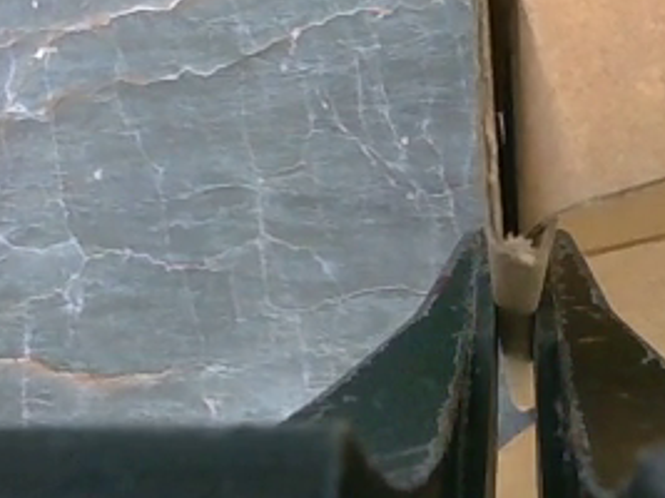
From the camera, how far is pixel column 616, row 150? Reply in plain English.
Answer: Measured from the camera, pixel column 616, row 150 is 0.121m away.
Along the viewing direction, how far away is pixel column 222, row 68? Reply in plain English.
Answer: The camera depth at pixel column 222, row 68 is 0.256m.
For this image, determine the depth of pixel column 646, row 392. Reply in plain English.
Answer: The image puts pixel column 646, row 392 at a depth of 0.086m.
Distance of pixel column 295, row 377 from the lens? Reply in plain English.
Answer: The camera depth at pixel column 295, row 377 is 0.234m.
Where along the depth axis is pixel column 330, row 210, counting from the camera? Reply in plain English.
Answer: Pixel column 330, row 210 is at a depth of 0.243m.
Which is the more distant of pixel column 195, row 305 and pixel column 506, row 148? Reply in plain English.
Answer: Comparing how far pixel column 195, row 305 and pixel column 506, row 148 are from the camera, the farther is pixel column 195, row 305.
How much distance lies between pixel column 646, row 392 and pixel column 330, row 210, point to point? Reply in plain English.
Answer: Straight-line distance, pixel column 646, row 392 to pixel column 330, row 210: 0.162m.
